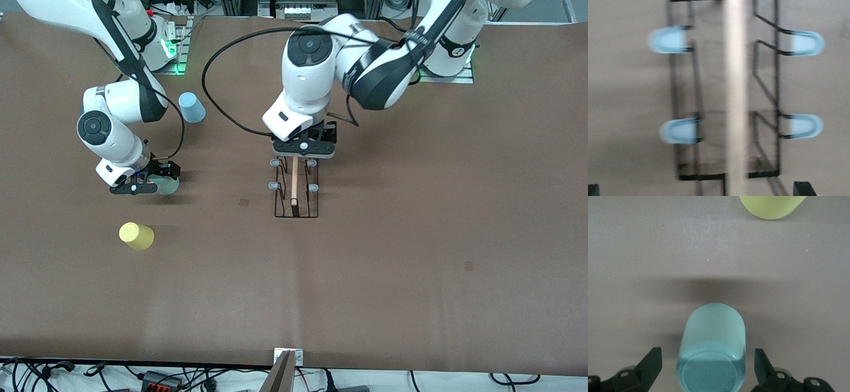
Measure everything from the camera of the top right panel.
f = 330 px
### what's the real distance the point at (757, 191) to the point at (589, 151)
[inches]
8.8

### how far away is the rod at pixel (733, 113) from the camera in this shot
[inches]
9.3

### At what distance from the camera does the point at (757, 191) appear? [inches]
17.4

